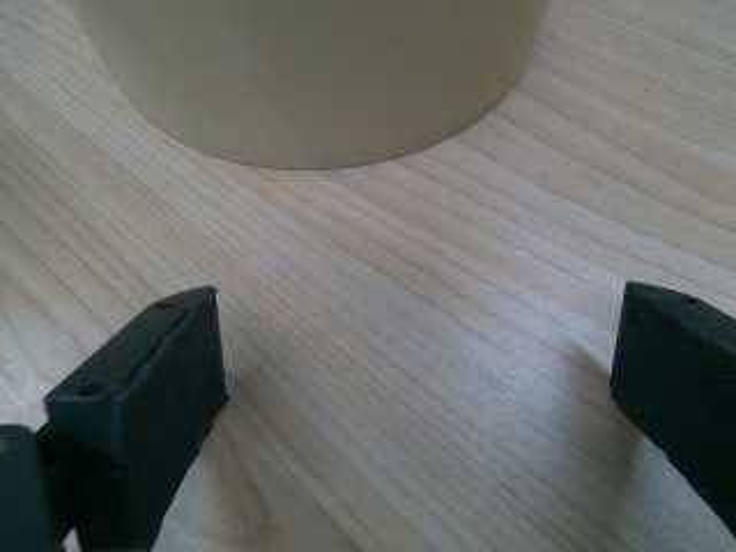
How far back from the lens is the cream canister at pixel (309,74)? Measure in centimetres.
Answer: Approx. 10.5 cm.
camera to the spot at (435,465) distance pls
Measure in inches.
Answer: Approx. 3.8 in.
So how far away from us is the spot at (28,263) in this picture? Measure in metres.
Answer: Approx. 0.118 m.
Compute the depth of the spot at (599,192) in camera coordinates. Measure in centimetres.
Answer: Approx. 12.7 cm.
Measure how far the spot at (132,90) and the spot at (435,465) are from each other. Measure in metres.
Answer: Approx. 0.118 m.
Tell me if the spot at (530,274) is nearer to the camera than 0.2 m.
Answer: Yes.
